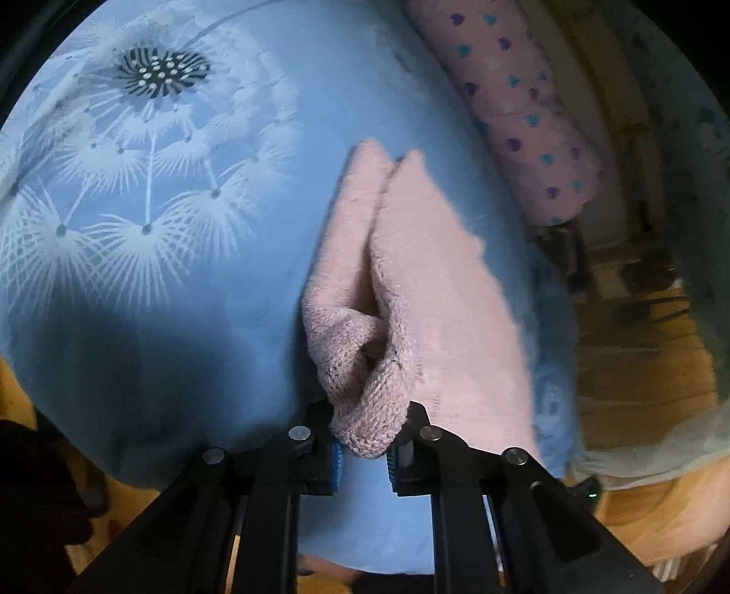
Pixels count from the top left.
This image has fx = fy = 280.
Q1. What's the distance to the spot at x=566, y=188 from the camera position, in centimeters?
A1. The depth is 61.6 centimeters.

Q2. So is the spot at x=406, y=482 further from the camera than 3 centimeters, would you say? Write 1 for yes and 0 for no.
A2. 1

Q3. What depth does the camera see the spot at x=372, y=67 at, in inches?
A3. It's roughly 9.5 inches from the lens.

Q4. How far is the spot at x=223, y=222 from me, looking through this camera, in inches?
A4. It's about 4.3 inches away.

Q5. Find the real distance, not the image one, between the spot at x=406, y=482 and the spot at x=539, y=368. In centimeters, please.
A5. ~66.3 centimeters

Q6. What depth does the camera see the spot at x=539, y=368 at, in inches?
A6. Looks like 22.7 inches.

